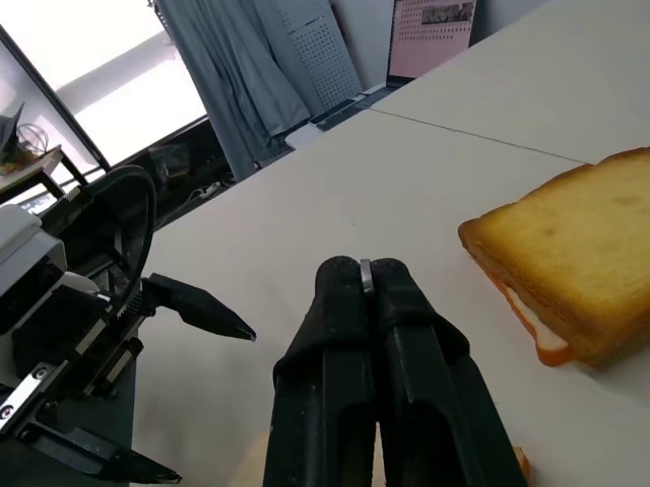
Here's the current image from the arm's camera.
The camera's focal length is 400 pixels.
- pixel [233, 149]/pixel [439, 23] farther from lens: Pixel [233, 149]
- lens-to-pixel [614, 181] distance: 23.6 cm
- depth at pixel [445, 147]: 41.9 cm
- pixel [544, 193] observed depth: 25.3 cm
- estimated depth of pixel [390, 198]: 38.4 cm
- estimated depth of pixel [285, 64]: 133.6 cm
